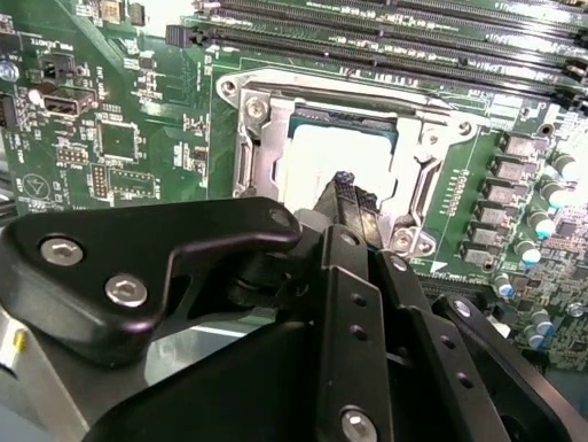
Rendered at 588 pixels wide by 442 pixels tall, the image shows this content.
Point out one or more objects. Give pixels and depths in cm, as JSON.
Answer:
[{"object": "cpu", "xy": [330, 152], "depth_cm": 18.0}]

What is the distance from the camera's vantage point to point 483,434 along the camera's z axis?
6.8cm

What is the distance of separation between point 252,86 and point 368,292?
10.8cm

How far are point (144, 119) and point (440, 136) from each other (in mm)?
119

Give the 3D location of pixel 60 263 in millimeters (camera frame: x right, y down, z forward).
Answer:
(-37, 7, 72)

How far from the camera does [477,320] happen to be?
0.114 meters

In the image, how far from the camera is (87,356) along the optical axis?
70 millimetres

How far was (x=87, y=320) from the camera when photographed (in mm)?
67

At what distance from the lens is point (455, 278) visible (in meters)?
0.212

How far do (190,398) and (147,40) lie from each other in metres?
0.149

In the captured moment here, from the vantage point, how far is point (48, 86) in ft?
0.581

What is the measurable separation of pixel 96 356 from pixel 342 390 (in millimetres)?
38

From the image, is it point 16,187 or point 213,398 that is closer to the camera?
point 213,398

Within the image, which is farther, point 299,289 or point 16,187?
point 16,187

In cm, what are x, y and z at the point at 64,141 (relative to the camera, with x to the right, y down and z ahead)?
(-9.7, -3.4, 19.7)

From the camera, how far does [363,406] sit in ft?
0.212

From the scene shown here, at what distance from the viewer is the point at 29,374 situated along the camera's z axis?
73mm

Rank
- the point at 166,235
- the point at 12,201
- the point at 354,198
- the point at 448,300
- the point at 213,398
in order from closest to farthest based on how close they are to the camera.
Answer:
the point at 213,398
the point at 166,235
the point at 448,300
the point at 354,198
the point at 12,201
